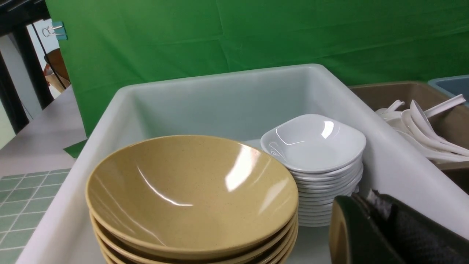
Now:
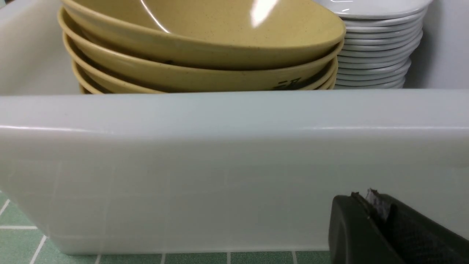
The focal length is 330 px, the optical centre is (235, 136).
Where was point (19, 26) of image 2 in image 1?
[61, 227]
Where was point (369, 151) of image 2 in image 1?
out of view
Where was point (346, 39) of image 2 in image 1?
[303, 184]
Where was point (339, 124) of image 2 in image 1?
out of view
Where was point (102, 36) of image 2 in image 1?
[127, 244]
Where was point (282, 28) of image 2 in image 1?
[254, 179]
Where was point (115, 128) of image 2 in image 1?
out of view
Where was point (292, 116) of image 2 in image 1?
out of view
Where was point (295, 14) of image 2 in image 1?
[263, 168]
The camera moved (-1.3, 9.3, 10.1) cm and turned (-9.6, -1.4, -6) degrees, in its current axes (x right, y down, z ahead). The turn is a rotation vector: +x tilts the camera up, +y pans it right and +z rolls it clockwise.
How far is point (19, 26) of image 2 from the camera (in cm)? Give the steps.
Match in image 1: (61, 227)
Lens distortion: small
Corrected for the turn = (61, 227) rotated by (9.6, 1.4, 6) degrees = (70, 152)
Parallax in y = 152 - 26 = 126 px
Pixels from centre = 152 - 136 = 16 px
Depth = (focal length * move down - pixels from centre * move ahead) / parallax = (330 * 9.3 - 16 * 10.1) / 126 = (3069 - 161.6) / 126 = 2907.4 / 126 = 23.1 cm
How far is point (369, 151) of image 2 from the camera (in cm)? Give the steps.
Match in image 1: out of view, so can't triangulate
Depth by eye: about 14.2 cm
